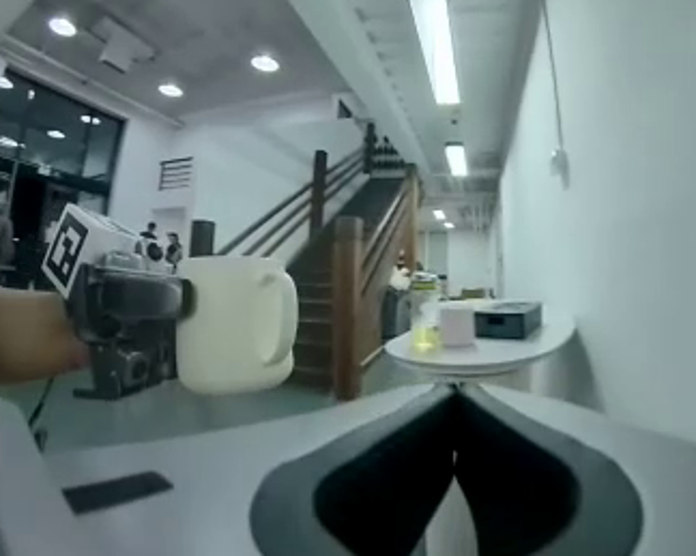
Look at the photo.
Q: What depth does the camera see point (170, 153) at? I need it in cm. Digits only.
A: 757.1
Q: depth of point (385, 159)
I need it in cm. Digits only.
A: 728.8
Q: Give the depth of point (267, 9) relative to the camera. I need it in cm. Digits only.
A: 427.4
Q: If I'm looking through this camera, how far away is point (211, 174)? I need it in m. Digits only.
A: 3.077
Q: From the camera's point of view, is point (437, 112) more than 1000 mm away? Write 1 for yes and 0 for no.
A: 1
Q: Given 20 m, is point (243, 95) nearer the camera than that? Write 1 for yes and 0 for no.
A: 1
